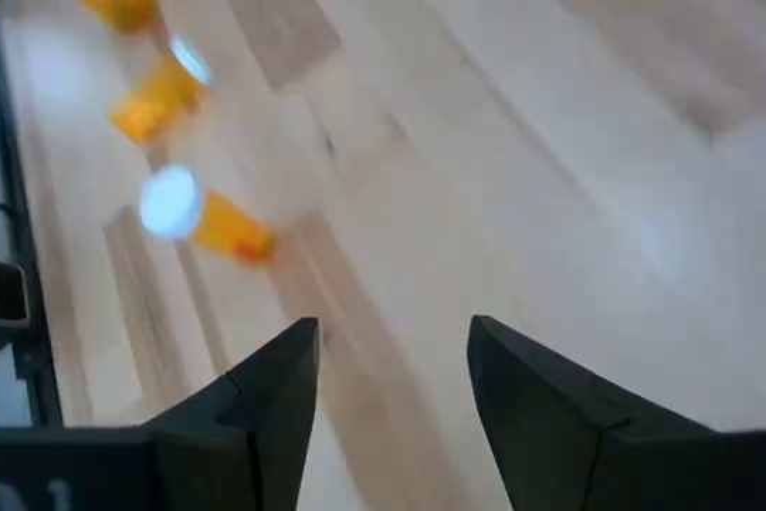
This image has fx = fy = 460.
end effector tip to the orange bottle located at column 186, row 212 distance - 3.8 inches.
